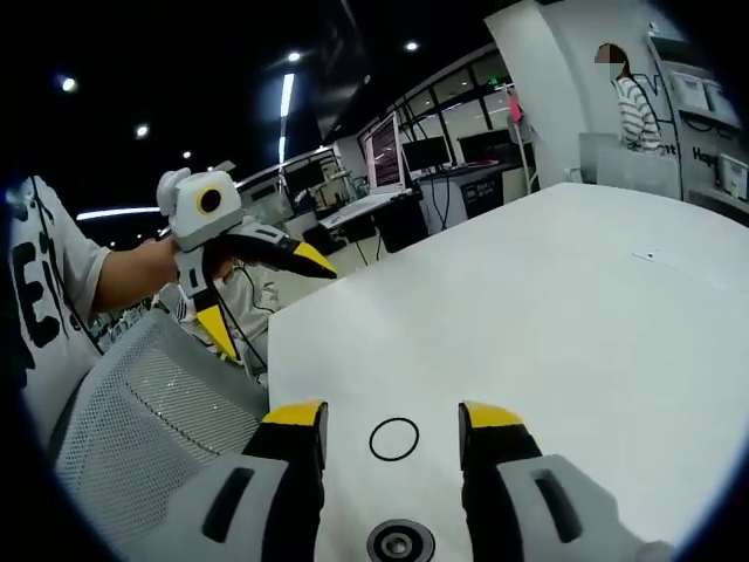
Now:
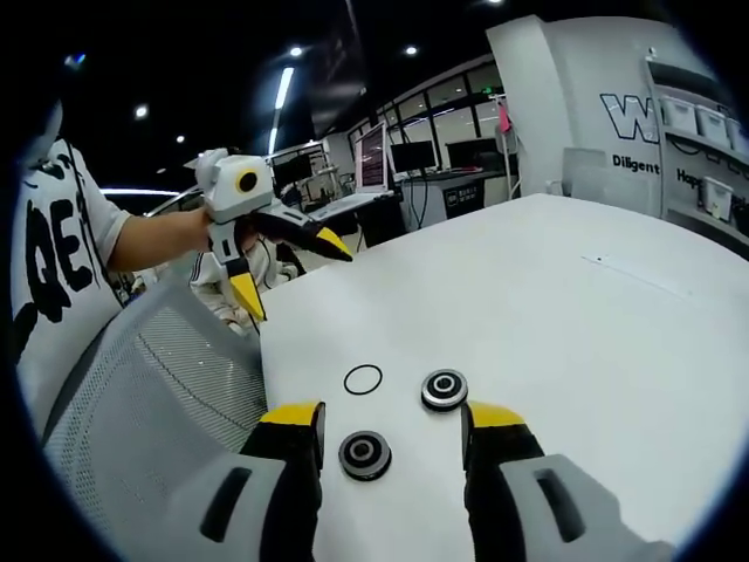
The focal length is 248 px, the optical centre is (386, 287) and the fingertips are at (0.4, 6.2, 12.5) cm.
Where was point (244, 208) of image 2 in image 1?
[210, 232]
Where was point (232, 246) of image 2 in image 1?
[199, 276]
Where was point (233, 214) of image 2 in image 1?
[200, 239]
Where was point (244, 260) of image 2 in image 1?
[212, 291]
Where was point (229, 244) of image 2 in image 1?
[197, 273]
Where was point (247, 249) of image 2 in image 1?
[224, 276]
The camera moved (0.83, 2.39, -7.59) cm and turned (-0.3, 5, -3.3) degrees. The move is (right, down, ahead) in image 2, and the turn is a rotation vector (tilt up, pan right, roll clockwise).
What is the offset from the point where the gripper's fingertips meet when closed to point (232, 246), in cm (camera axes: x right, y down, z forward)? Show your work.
Match in image 1: (199, 276)
Lens distortion: too large to triangulate
Estimated depth ≈ 21.2 cm
Right of the camera ≈ -15.5 cm
Down from the camera ≈ -4.2 cm
Offset = (right, down, depth) - fingertips = (-15.5, -4.2, 21.2) - (0.4, 6.2, 12.5) = (-15.9, -10.4, 8.7) cm
Between the fingers? no
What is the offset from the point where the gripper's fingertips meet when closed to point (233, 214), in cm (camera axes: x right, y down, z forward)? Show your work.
Match in image 1: (200, 239)
Lens distortion: large, but it mostly cancels out here
With the camera's turn undone = (200, 239) rotated by (0.3, -5, 3.3) degrees = (167, 222)
Disparity in x = 167 - 233 = -66 px
Pixels from centre = 167 - 386 = -219 px
Depth = (focal length · move right - pixels from centre · move ahead) / disparity = (248 · 0.83 - (-219) · (-7.59)) / (-66) = (205.84 - 1662.21) / (-66) = -1456.37 / (-66) = 22.1 cm
Right of the camera ≈ -16.5 cm
Down from the camera ≈ -7.8 cm
Offset = (right, down, depth) - fingertips = (-16.5, -7.8, 22.1) - (0.4, 6.2, 12.5) = (-16.9, -14.0, 9.6) cm
Between the fingers? no
